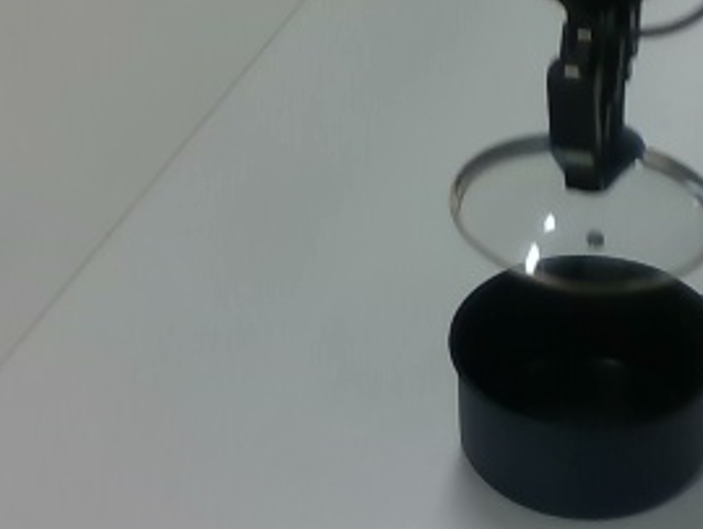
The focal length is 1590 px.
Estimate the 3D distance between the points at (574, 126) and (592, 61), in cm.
3.9
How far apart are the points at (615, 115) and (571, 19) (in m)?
0.12
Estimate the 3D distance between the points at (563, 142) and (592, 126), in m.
0.02
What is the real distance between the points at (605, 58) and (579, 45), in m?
0.03
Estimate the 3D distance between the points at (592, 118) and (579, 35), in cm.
4.7
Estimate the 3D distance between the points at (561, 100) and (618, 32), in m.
0.06
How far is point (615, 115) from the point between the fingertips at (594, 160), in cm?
3.3
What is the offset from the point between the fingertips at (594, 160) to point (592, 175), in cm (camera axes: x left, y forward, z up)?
0.7, -3.5, -1.1
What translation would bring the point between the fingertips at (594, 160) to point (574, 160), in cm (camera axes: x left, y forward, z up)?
1.9, -4.5, -0.2
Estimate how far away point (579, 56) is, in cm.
87.1
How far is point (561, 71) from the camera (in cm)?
86.5
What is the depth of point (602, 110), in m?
0.91
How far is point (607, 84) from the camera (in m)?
0.90
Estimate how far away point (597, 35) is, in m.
0.88
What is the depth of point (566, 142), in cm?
90.0
